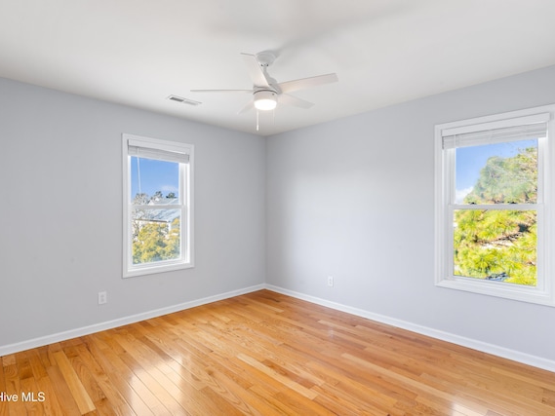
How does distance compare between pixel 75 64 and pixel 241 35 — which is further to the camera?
pixel 75 64

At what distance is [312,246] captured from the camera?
14.6 feet

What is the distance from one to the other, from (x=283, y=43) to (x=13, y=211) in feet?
9.42

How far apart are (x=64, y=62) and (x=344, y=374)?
3.47 metres

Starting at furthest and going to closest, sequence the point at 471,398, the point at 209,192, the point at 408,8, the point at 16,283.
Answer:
the point at 209,192 > the point at 16,283 > the point at 471,398 > the point at 408,8

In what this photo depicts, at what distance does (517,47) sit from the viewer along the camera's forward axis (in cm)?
233

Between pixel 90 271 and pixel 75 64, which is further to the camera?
pixel 90 271

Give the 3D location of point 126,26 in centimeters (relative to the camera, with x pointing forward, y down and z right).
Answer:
(199, -121, -101)

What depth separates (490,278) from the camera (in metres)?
3.08

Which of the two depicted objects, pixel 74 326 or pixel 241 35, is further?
pixel 74 326

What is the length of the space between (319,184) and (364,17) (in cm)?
257

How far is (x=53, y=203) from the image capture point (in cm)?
299

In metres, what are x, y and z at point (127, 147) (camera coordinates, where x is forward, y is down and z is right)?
(3.53, -0.72, -1.78)

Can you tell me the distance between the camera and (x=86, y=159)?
3213mm

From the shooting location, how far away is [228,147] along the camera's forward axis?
181 inches

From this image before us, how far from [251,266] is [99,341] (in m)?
2.38

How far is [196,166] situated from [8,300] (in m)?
2.47

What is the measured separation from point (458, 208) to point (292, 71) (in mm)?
2207

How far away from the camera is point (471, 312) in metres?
3.03

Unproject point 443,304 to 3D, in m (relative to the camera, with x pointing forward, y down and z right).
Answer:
(3.21, 1.01, 1.72)

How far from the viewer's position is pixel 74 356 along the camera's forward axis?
8.88 feet

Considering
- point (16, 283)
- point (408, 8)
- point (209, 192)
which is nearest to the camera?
point (408, 8)

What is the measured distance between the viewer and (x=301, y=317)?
12.4ft
